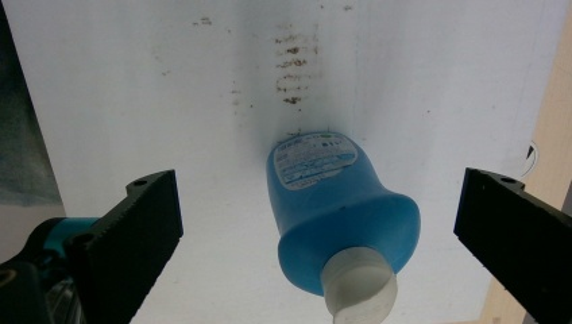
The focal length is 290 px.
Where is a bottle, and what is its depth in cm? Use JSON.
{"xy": [348, 223], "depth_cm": 14.5}
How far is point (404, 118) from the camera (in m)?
0.301
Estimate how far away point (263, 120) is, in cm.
29.0
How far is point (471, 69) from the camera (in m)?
0.290
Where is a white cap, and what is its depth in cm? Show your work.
Pixel: (358, 276)
Edges: (323, 285), (395, 285)
Apparent span = 395 - 323 = 72 px
Real span: about 3.1 cm
Distance from the camera = focal length * real span / apparent span = 290 * 3.1 / 72 = 12.5 cm
